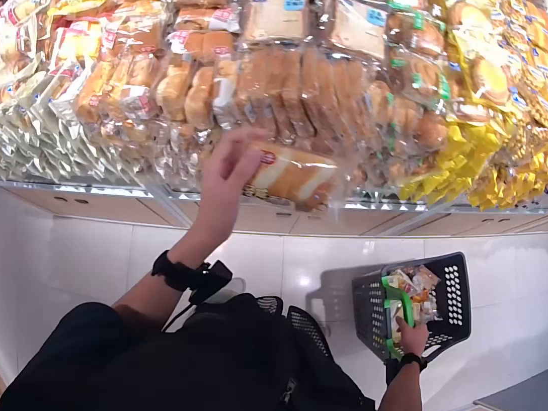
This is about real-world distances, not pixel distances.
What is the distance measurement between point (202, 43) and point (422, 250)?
1.561 m

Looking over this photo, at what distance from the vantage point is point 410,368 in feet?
1.814

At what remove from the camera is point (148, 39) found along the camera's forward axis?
0.483m

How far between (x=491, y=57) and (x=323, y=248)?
1199mm

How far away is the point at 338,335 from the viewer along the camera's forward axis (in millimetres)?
1377

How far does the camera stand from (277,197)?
1.176 ft

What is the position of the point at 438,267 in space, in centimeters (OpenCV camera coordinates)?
(72.7, 28.3, 121.7)

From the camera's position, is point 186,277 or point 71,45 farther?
point 71,45

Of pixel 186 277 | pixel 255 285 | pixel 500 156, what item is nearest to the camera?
pixel 186 277

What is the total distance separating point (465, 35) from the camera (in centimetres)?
44.1

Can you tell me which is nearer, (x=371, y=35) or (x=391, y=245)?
(x=371, y=35)

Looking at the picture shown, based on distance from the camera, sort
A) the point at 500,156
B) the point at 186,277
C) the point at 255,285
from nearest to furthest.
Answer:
the point at 186,277 < the point at 500,156 < the point at 255,285

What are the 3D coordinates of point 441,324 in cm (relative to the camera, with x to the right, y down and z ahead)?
(74.0, 53.4, 114.7)

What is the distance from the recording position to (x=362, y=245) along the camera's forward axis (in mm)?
1539

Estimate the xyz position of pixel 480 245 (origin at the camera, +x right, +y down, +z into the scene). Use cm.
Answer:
(133.2, 27.9, 166.0)

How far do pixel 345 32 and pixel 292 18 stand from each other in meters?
0.098

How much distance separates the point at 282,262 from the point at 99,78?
119.3 cm

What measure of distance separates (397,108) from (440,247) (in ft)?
4.637

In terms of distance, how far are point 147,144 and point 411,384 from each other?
70.3 centimetres

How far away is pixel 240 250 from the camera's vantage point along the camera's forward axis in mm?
1457

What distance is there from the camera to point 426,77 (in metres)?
0.444

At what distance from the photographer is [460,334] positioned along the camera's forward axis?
1.021m

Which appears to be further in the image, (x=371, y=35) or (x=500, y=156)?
(x=500, y=156)
